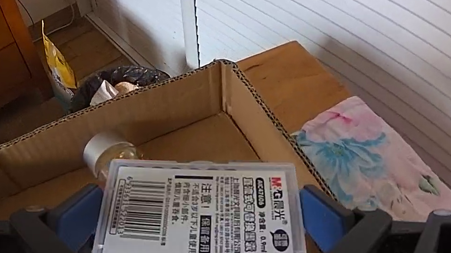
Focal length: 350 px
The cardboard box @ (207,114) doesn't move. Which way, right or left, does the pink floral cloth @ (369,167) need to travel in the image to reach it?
left
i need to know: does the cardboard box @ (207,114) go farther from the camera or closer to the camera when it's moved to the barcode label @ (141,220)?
closer
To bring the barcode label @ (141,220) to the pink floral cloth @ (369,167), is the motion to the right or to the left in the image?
right
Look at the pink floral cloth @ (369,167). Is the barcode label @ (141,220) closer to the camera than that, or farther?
closer
